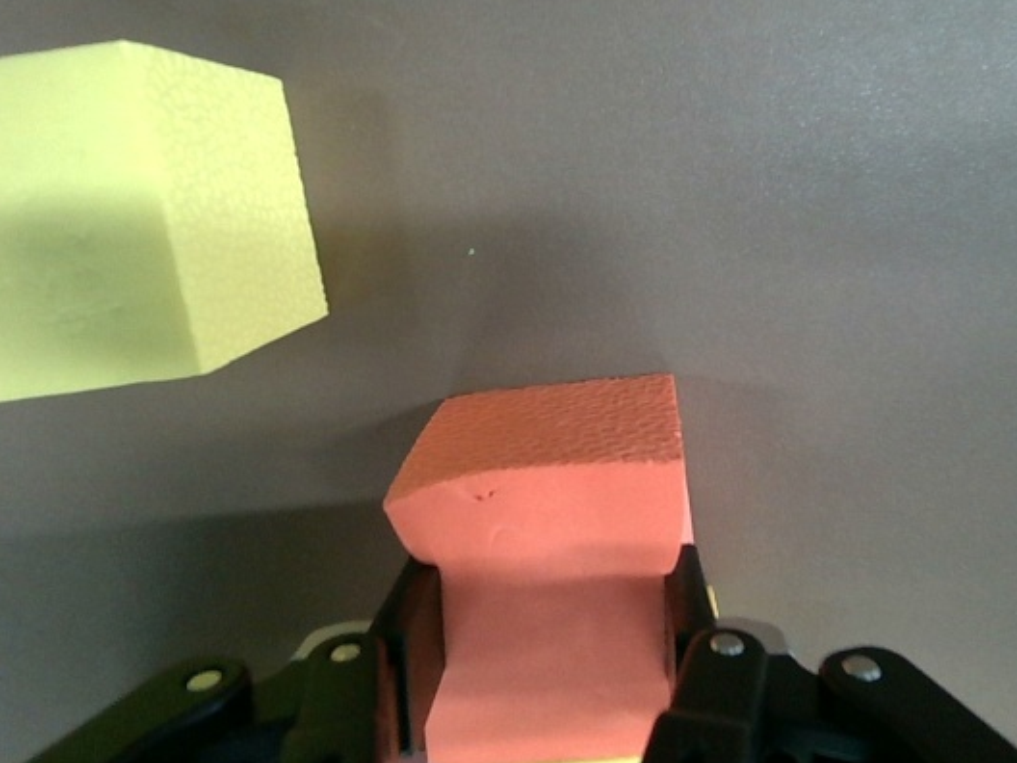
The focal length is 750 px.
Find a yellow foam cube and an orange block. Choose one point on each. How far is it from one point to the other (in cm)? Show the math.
Yellow foam cube: at (151, 253), depth ≈ 13.1 cm
Orange block: at (542, 494), depth ≈ 13.6 cm
Difference across the image ≈ 8.2 cm
Depth difference = 13.6 − 13.1 = 0.5 cm
Straight-line distance = √(difference across the image² + depth difference²) = √(8.2² + 0.5²) = 8.2 cm
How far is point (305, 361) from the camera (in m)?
0.197
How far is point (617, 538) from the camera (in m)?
0.137
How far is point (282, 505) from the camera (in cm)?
20.3
